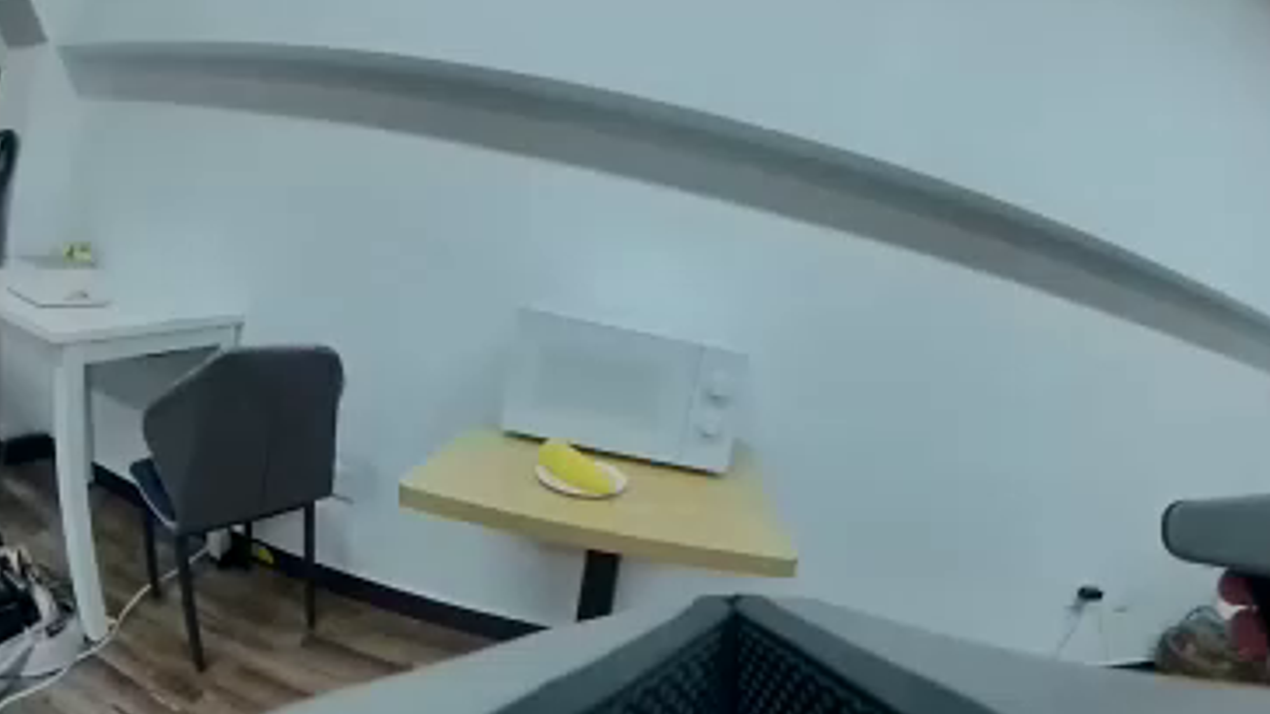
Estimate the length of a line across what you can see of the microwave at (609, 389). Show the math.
True size ≈ 45.1 cm
Edge pixels: (508, 368), (737, 416)
Size in the image = √((737 − 508)² + (416 − 368)²) = 234 px
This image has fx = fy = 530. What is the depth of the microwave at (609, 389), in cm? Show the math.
Distance from the camera = focal length × true size ÷ size in the image = 530 × 45.1 ÷ 234 = 102.1 cm
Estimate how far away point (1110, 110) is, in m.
1.154
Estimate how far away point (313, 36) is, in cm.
101.7
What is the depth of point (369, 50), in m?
1.035
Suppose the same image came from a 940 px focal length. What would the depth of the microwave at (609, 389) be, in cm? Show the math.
Distance from the camera = focal length × true size ÷ size in the image = 940 × 45.1 ÷ 234 = 181.2 cm
